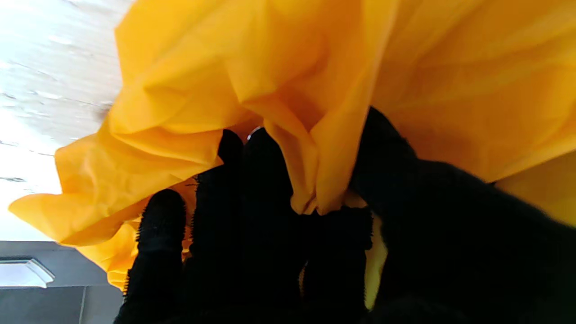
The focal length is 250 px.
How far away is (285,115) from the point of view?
0.086m

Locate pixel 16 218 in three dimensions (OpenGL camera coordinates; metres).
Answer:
(-0.278, -0.061, -0.255)

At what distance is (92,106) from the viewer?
0.389ft

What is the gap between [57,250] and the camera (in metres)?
0.376

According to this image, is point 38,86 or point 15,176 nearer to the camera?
point 38,86

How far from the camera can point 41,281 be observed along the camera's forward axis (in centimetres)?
35.9

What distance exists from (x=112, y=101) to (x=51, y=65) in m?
0.025

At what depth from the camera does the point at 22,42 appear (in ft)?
0.283

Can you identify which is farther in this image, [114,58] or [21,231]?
[21,231]

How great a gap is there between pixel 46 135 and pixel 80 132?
20mm

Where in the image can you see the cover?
(315,180)

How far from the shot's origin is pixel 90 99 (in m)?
0.114

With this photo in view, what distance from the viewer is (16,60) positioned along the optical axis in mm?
92

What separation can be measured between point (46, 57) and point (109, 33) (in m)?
0.030

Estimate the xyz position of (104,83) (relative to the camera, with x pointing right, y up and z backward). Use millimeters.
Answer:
(-77, 34, -107)

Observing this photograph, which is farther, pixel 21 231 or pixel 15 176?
pixel 21 231

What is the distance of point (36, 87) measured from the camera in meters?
0.105

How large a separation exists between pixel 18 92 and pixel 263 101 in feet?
0.367
